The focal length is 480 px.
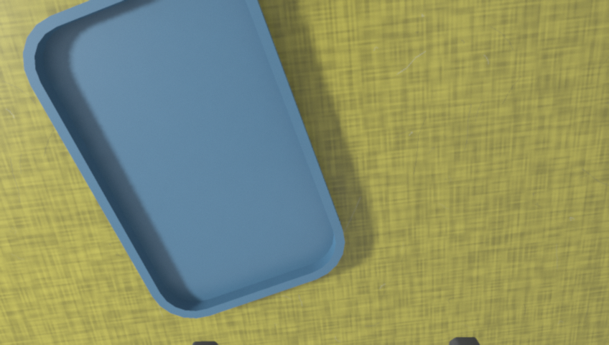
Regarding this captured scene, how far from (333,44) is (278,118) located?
3.9 centimetres

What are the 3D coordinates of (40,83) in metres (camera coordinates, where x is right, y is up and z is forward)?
(-0.104, 0.035, 0.188)

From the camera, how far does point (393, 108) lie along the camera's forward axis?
0.693 feet

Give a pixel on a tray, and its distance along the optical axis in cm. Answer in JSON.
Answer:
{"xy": [189, 146], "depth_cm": 20.9}

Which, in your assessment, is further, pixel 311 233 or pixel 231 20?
pixel 311 233

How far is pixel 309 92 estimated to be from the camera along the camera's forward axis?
0.21 meters

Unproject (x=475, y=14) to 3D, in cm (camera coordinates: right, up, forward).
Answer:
(7.1, 6.6, 19.9)

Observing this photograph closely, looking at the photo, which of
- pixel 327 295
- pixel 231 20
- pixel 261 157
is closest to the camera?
pixel 231 20

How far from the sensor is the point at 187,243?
226mm

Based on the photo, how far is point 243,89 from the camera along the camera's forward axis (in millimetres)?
201

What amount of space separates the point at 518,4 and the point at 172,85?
0.15 metres

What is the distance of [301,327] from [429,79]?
14.1 cm

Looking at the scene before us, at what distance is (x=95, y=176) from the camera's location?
20.4 cm

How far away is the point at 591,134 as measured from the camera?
0.22m

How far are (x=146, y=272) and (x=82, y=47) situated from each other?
10.2 centimetres

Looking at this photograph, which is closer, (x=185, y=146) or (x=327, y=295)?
(x=185, y=146)

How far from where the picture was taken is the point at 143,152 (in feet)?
0.68

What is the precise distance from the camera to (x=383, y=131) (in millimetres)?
215
